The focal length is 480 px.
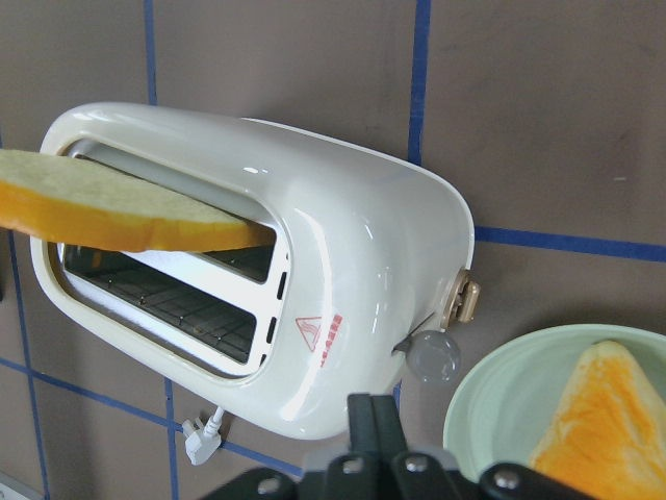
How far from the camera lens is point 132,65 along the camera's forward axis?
434mm

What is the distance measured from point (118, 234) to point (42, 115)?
0.430 metres

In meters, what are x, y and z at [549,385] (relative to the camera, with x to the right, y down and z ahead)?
(0.142, 0.094, 0.324)

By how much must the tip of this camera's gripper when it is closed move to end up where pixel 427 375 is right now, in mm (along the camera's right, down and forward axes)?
(27, -5, 46)

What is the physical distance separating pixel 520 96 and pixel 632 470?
22.8cm

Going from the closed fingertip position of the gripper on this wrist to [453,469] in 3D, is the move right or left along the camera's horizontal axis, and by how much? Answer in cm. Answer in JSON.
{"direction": "right", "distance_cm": 1.8}

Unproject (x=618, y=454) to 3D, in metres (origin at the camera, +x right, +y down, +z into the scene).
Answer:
(0.158, 0.118, 0.271)

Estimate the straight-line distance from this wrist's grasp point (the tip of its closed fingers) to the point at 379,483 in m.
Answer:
0.052

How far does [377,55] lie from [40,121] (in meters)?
0.382

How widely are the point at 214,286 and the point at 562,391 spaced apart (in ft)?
0.790

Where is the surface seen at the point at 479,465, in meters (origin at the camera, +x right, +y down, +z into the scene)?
(0.103, 0.160, 0.353)

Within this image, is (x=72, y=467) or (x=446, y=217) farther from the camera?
(x=72, y=467)

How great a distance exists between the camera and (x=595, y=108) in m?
0.284

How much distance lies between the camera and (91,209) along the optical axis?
6.36 inches

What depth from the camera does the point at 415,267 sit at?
0.680 feet

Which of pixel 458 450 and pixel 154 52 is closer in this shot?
pixel 458 450

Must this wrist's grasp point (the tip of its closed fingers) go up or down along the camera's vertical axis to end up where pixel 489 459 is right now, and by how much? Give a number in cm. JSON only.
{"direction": "down", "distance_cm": 9.6}

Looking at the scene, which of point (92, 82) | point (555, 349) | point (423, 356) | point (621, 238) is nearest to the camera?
point (423, 356)

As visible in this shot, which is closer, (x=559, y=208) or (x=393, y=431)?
(x=393, y=431)

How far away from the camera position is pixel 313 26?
13.81 inches

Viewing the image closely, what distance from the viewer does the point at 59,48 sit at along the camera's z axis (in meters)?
0.470

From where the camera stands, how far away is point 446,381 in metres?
0.203

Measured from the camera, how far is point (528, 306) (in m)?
0.324

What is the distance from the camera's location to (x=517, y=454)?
344mm

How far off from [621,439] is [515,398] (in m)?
0.074

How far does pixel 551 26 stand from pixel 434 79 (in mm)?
75

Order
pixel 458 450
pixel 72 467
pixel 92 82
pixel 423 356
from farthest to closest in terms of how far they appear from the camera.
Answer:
pixel 72 467
pixel 92 82
pixel 458 450
pixel 423 356
